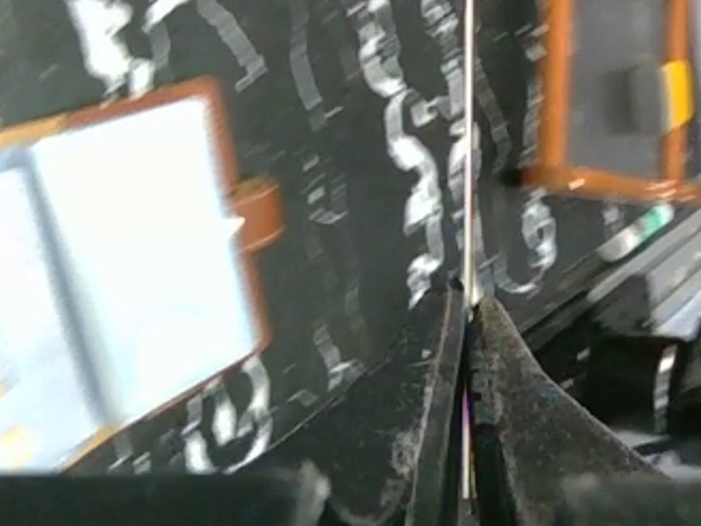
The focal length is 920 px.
Q1. Along the viewing direction, how far away is the spot at (695, 275)? Measure in meters. Just the number.
A1. 0.718

Q2. Is the gap between the camera and the spot at (520, 371) smaller than 0.043m? (yes/no)
A2. no

Q3. Is the spot at (131, 182) or is the spot at (578, 15) the farther one from the camera?
A3. spot at (578, 15)

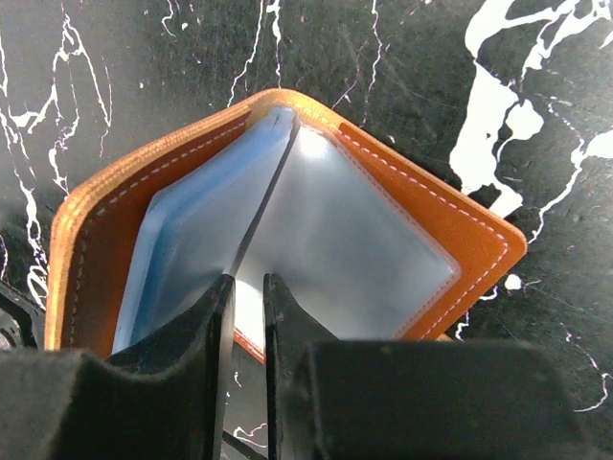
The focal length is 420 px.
Q4. Along the viewing direction, how far away is the spot at (549, 323)? Measure in meters. Just the number.
A4. 0.119

Q5. Is the gap between the camera and the spot at (58, 195) smaller than 0.34m? (yes/no)
A5. yes

Q6. Is the spot at (56, 20) or is the spot at (272, 42) the farther one from the camera?
A6. spot at (56, 20)

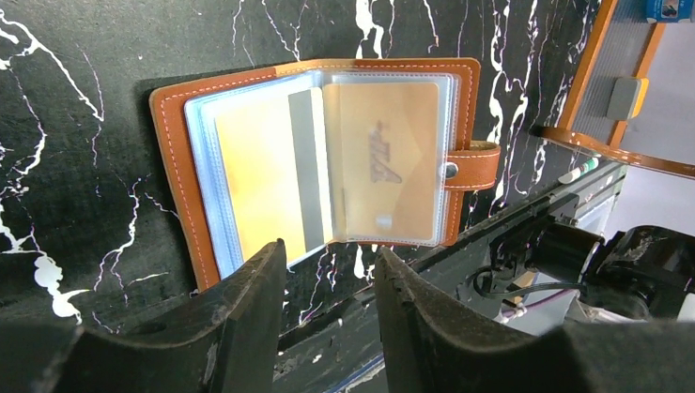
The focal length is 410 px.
Q7. Along the viewing direction, how far away is the spot at (362, 340)? Measure in meters. Just the number.
A7. 0.310

Q8. Is the gap between the camera and the spot at (513, 41) smaller than 0.6m? (yes/no)
A8. yes

Q9. Is the spot at (587, 113) or is the spot at (376, 370) the farther one from the camera?
A9. spot at (587, 113)

